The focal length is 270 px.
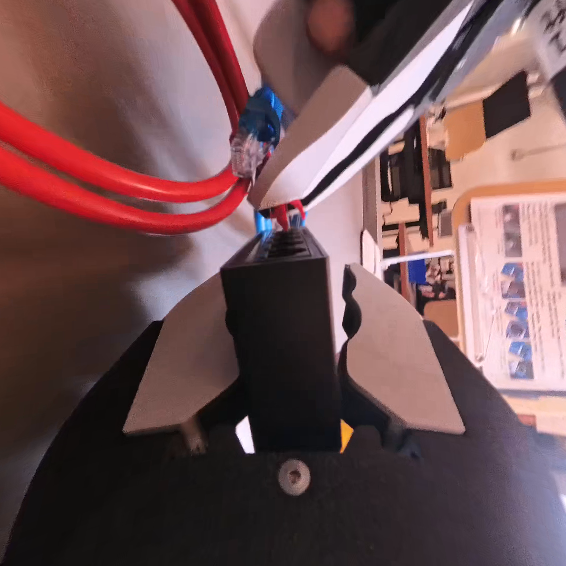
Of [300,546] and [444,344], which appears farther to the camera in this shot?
[444,344]

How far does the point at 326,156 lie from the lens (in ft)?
0.32

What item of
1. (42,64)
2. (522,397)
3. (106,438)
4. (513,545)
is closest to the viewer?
(513,545)

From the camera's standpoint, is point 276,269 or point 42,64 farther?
point 42,64

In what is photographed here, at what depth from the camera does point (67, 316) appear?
0.303ft

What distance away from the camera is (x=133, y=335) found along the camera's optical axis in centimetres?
11.1

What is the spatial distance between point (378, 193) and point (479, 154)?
4.81 meters

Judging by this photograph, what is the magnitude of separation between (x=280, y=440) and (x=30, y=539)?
47 millimetres

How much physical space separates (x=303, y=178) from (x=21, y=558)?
113 mm

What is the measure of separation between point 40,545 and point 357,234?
1.473 ft

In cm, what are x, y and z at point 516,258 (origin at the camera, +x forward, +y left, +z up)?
(38.9, -34.6, 3.6)

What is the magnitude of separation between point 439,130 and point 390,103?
279.9 centimetres

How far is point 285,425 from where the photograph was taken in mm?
69

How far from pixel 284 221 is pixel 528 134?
18.665 feet

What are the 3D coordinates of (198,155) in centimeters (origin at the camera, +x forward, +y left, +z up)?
(14.7, 4.5, 6.8)

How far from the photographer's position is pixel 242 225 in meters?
0.18

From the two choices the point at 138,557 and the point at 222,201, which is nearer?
the point at 138,557

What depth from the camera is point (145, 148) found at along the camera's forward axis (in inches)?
4.74

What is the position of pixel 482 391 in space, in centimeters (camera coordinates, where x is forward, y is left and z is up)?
(6.7, -5.0, -2.7)

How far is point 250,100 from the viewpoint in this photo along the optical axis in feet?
0.36

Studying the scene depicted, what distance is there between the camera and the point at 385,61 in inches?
3.16

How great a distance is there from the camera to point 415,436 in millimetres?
59

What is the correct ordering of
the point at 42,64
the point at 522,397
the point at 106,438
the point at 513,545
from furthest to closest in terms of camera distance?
the point at 522,397 → the point at 42,64 → the point at 106,438 → the point at 513,545
